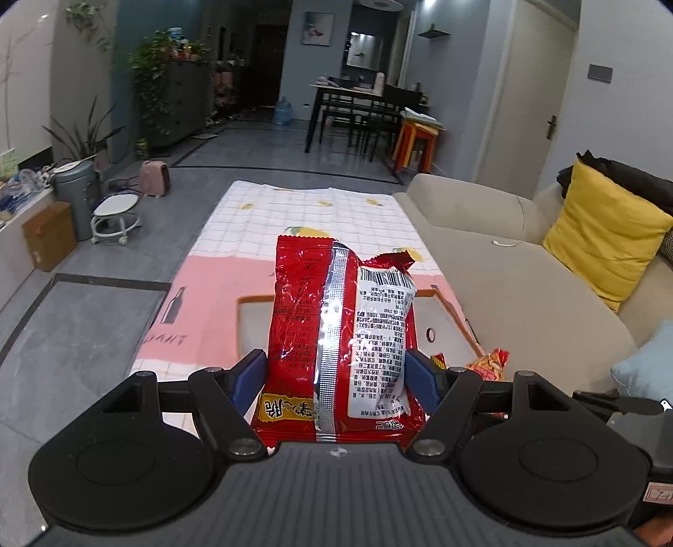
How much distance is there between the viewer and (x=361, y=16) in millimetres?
3626

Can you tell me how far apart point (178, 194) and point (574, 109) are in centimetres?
249.7

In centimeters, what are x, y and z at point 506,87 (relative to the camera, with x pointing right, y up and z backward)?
(139.1, 160.1, -195.5)

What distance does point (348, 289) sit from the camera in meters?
0.149

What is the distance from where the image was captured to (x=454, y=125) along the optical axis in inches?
93.01

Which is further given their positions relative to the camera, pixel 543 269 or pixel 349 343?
pixel 543 269

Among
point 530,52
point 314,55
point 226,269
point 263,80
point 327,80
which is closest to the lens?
point 226,269

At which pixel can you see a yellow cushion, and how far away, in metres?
(605, 235), 0.740 metres

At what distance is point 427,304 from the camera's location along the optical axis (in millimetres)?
471

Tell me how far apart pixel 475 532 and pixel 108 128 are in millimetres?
2845

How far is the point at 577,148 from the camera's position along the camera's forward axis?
46.92 inches

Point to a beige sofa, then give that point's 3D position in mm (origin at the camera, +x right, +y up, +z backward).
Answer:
(505, 269), at (471, 36, -799)

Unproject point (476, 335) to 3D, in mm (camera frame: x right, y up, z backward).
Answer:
(275, -106, -578)

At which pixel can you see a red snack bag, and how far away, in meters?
(341,333), 0.140 meters

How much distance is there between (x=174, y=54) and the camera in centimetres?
208.6

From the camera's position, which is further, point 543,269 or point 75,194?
point 75,194

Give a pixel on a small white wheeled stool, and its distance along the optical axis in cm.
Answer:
[115, 215], 120.6 cm

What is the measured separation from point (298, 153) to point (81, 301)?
2610 millimetres

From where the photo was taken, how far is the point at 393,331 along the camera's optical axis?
143 mm

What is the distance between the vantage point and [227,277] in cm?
58.8

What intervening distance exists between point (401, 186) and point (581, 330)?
2253mm
